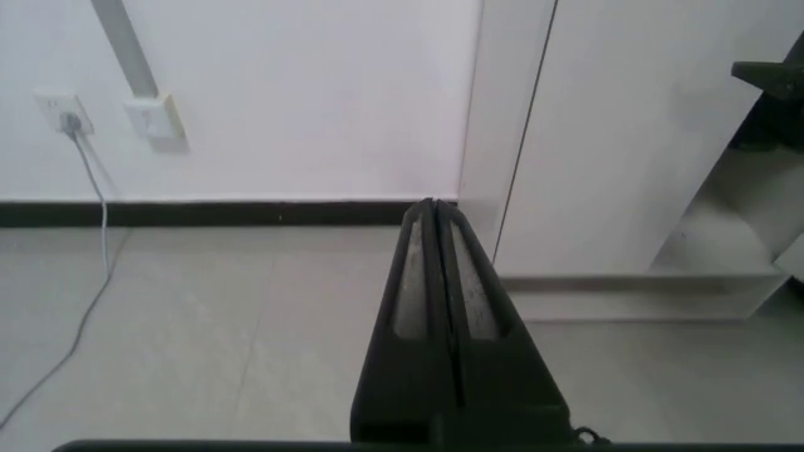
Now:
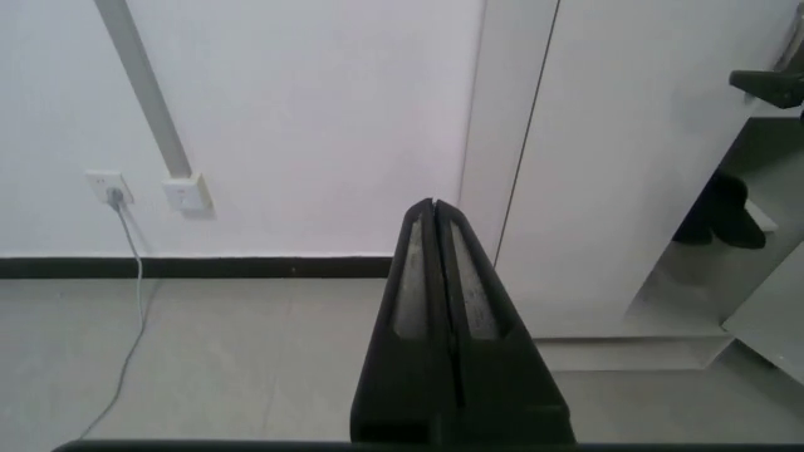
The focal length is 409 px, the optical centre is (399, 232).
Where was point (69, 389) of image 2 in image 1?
[17, 345]
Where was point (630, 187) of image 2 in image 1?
[688, 55]
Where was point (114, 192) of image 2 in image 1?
[70, 118]
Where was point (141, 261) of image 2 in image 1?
[106, 206]
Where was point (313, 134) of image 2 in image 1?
[298, 43]
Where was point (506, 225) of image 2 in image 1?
[533, 111]
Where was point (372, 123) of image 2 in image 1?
[367, 28]
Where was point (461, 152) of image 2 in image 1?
[470, 66]
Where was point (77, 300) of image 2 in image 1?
[33, 251]
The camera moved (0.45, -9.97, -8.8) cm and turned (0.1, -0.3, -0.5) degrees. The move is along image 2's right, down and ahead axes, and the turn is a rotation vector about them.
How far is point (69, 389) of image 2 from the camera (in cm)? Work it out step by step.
Match in image 1: (17, 345)
Lens distortion: small
With the camera's turn undone = (17, 345) rotated by (-0.1, 0.3, 0.5) degrees = (20, 342)
Shift in x = 20 − 69 = -49 px
Pixels from centre = 20 − 399 = -379 px
Depth = (focal length × move right − pixels from centre × move ahead) / shift = (409 × 0.45 − (-379) × (-8.8)) / (-49) = (184.05 − 3335.2) / (-49) = -3151.15 / (-49) = 64.3 cm
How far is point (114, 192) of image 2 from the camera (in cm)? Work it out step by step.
Match in image 1: (70, 118)
Lens distortion: small
With the camera's turn undone = (70, 118) rotated by (-0.1, 0.3, 0.5) degrees = (75, 116)
Shift in y = 116 − 192 = -76 px
Pixels from centre = 116 − 232 = -116 px
Depth = (focal length × move down − pixels from centre × move ahead) / shift = (409 × (-9.97) − (-116) × (-8.8)) / (-76) = (-4077.73 − 1020.8) / (-76) = -5098.53 / (-76) = 67.1 cm
